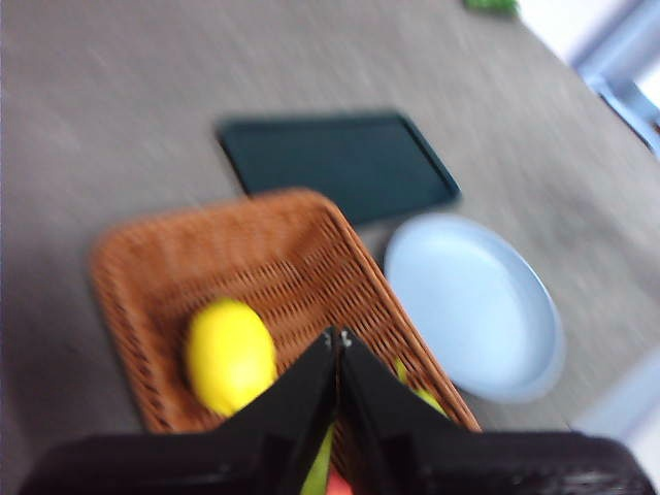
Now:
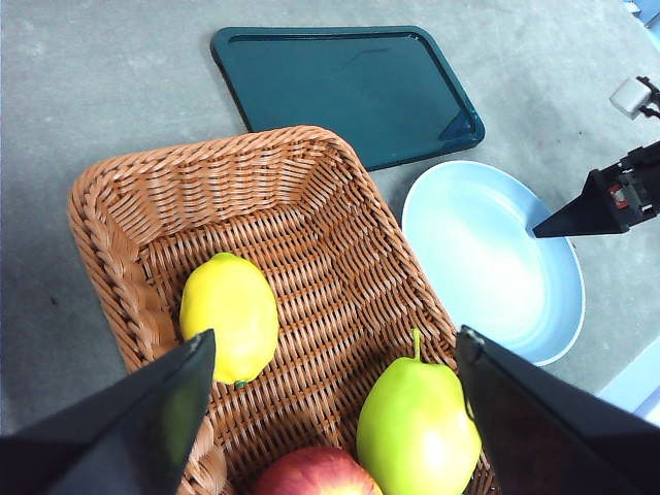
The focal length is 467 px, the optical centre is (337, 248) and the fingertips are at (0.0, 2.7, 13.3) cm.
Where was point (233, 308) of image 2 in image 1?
[234, 347]
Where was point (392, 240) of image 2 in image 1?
[375, 284]
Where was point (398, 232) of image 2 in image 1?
[381, 277]
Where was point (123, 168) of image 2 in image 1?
[140, 235]
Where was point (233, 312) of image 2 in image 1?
[234, 351]
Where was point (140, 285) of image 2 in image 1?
[151, 331]
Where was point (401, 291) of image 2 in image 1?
[385, 329]
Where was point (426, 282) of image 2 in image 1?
[407, 319]
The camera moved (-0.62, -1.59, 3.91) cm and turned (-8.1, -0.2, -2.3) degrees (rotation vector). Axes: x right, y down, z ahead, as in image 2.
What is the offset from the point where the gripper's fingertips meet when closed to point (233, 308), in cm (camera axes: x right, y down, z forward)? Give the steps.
Same point in image 1: (234, 347)
Lens distortion: small
With the camera's turn undone = (234, 347) rotated by (8.1, 0.2, 2.3) degrees = (235, 275)
Parallax in y = 275 - 308 = -33 px
Pixels from centre = 275 - 248 = 27 px
Depth = (focal length × move down - pixels from centre × move ahead) / parallax = (467 × (-1.59) - 27 × 3.91) / (-33) = (-742.53 - 105.57) / (-33) = -848.1 / (-33) = 25.7 cm
Right of the camera = (x - centre x) × depth / focal length = (233 - 337) × 25.7 / 467 = -5.7 cm
Down from the camera = (y - centre y) × depth / focal length = (308 - 248) × 25.7 / 467 = 3.3 cm
From the fingertips = (right, down, depth) - fingertips = (-5.7, 3.3, 25.7) - (0.0, 2.7, 13.3) = (-5.7, 0.6, 12.4) cm
If I closed now, would that point be between the fingertips? no
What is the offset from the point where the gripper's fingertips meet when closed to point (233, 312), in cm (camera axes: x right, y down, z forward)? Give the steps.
Same point in image 1: (234, 351)
Lens distortion: small
With the camera's turn undone = (234, 351) rotated by (8.1, 0.2, 2.3) degrees = (235, 279)
Parallax in y = 279 - 312 = -33 px
Pixels from centre = 279 - 248 = 31 px
Depth = (focal length × move down - pixels from centre × move ahead) / parallax = (467 × (-1.59) - 31 × 3.91) / (-33) = (-742.53 - 121.21) / (-33) = -863.74 / (-33) = 26.2 cm
Right of the camera = (x - centre x) × depth / focal length = (233 - 337) × 26.2 / 467 = -5.8 cm
Down from the camera = (y - centre y) × depth / focal length = (312 - 248) × 26.2 / 467 = 3.6 cm
From the fingertips = (right, down, depth) - fingertips = (-5.8, 3.6, 26.2) - (0.0, 2.7, 13.3) = (-5.8, 0.9, 12.9) cm
If I closed now, would that point be between the fingertips? no
